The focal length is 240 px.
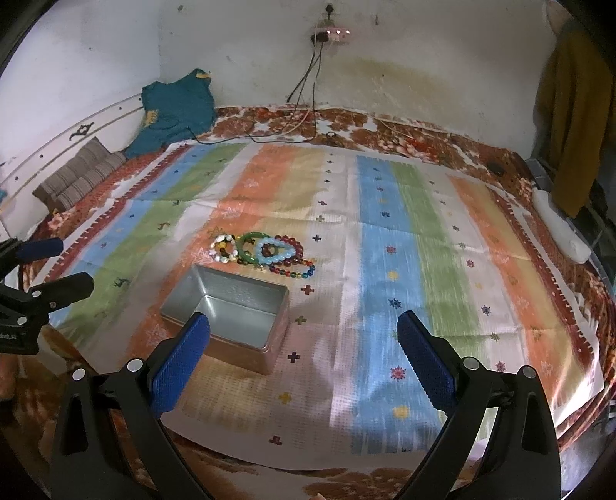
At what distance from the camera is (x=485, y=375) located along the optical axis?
0.056 metres

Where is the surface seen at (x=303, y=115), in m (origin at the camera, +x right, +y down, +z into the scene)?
(-0.017, -0.617, 0.947)

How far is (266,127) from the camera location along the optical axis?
87.5cm

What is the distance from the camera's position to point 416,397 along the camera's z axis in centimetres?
23.5

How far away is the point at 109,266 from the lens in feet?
1.144

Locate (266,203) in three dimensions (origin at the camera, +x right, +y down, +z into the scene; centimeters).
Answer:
(-9.0, -10.7, 51.5)

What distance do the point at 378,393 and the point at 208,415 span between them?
201 mm

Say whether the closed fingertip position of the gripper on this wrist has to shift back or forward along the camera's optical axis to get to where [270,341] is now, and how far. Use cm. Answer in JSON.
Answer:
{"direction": "forward", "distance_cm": 10.0}

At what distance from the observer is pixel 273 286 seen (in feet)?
0.932

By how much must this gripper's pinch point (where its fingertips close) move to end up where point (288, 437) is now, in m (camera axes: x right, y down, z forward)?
(-0.020, 0.160, 0.063)

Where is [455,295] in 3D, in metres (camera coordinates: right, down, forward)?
(0.265, 0.079, 0.359)

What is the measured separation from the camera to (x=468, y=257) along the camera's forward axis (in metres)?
0.428

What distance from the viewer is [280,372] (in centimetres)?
25.9

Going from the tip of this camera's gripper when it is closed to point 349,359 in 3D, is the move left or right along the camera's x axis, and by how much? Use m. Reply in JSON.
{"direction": "right", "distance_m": 0.053}

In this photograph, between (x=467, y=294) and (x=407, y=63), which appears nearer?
(x=467, y=294)

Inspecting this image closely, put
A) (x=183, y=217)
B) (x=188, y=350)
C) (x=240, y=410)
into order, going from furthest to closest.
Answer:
1. (x=183, y=217)
2. (x=240, y=410)
3. (x=188, y=350)

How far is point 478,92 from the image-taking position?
2.315ft

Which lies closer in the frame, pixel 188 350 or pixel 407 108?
pixel 188 350

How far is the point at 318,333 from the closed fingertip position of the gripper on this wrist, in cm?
18.7

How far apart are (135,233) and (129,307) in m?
0.206

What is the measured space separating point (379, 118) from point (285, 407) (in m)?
1.092

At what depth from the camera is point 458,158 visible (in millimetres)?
789

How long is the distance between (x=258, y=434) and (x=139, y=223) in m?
0.497

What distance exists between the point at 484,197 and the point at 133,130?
5.119 ft

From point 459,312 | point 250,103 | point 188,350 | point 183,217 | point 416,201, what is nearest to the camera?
point 188,350

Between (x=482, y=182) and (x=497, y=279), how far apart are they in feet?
1.774

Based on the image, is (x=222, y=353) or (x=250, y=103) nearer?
(x=222, y=353)
